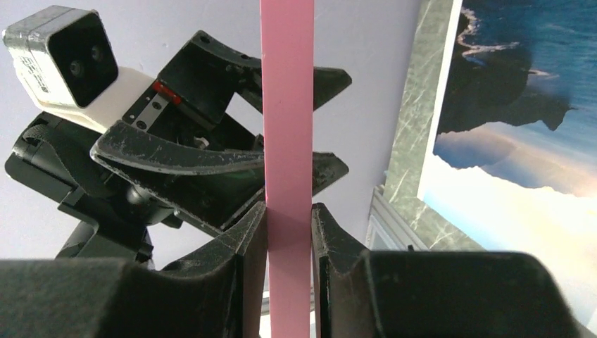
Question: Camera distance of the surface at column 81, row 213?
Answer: 9.4 inches

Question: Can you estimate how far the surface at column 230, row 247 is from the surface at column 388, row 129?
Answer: 23.1 inches

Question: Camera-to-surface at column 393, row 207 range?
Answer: 25.2 inches

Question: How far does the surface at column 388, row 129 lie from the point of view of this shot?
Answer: 24.9 inches

